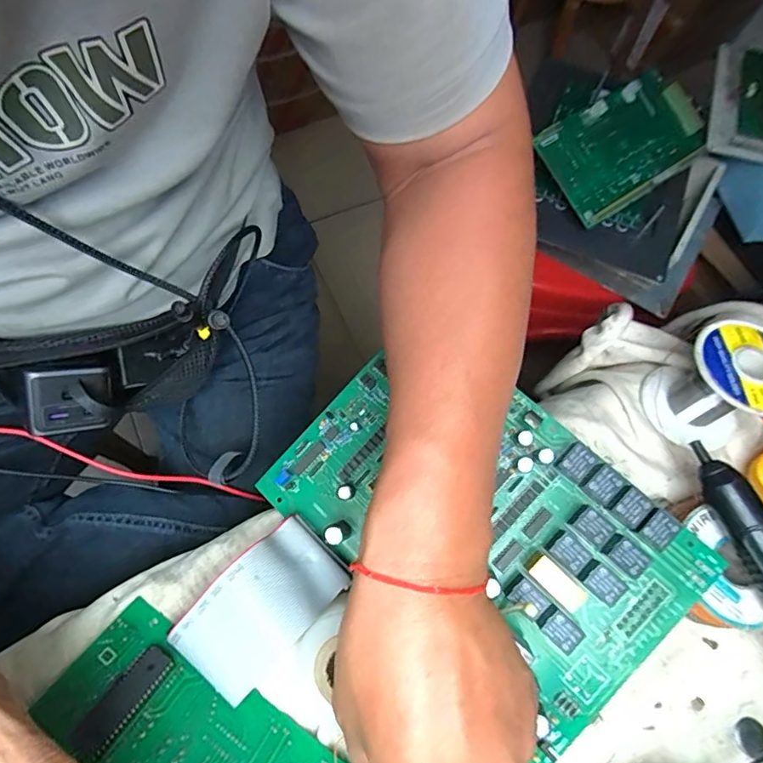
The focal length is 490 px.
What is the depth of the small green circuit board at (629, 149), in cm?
56.6
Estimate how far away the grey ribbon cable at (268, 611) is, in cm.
26.7
